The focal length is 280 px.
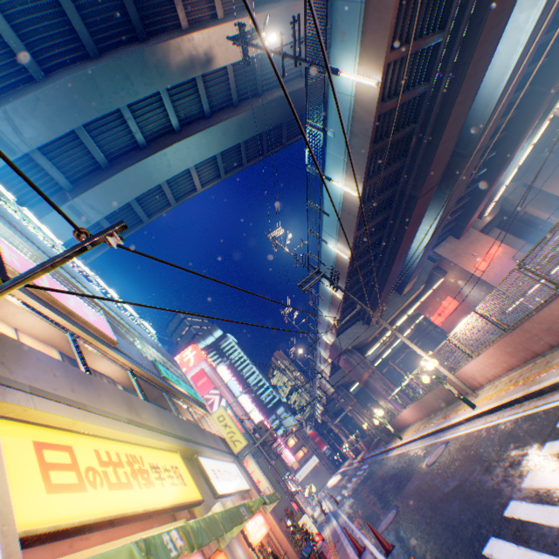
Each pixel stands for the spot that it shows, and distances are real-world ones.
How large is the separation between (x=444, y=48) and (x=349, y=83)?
373cm

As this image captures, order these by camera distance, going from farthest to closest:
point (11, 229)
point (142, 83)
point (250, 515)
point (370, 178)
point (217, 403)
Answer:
1. point (217, 403)
2. point (142, 83)
3. point (370, 178)
4. point (11, 229)
5. point (250, 515)

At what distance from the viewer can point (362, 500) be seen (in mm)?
16609

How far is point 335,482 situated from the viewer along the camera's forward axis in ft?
134

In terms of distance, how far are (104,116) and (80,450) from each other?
20.7 m

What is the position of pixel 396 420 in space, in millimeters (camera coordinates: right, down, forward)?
(9418, 11308, 22406)

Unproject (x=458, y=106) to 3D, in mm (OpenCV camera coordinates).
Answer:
(7858, -7589, 12297)

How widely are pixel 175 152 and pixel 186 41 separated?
21.6ft

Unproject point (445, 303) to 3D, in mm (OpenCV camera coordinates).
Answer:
(21837, 3169, 36875)

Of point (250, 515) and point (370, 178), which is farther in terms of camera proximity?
point (370, 178)

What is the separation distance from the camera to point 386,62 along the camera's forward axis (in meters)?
9.84

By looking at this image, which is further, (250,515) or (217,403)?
(217,403)

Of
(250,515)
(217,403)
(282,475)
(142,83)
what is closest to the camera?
(250,515)

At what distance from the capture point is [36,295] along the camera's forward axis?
236 inches

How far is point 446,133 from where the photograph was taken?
13156 millimetres

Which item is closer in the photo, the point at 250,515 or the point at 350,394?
the point at 250,515

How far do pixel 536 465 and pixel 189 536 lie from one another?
6489mm

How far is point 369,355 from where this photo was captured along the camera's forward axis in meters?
41.4

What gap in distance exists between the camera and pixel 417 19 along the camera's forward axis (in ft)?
32.6

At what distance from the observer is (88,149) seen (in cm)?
1831

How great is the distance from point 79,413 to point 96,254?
22286mm

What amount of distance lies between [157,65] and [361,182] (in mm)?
14305

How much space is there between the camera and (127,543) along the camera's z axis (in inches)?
95.1
